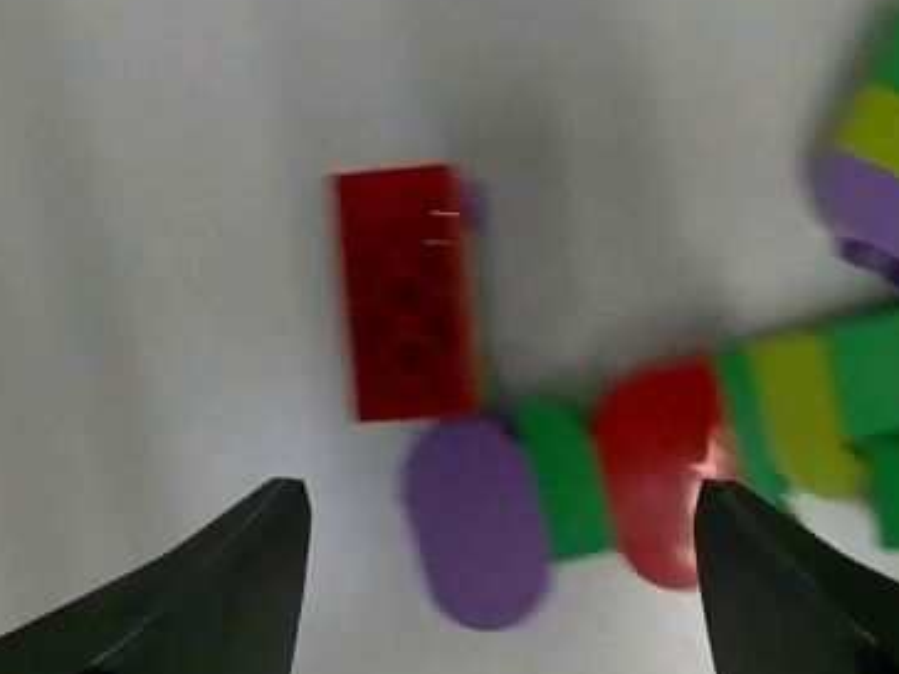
how far is the green brick located at <551, 428> off the gripper centerline, left or right, in centimetres? Number only. Positive means left.
Answer: -1.3
Forward gap along the tool axis between gripper tips and the green brick located at <551, 428>, in centimetres? Number only.
Answer: 8.6
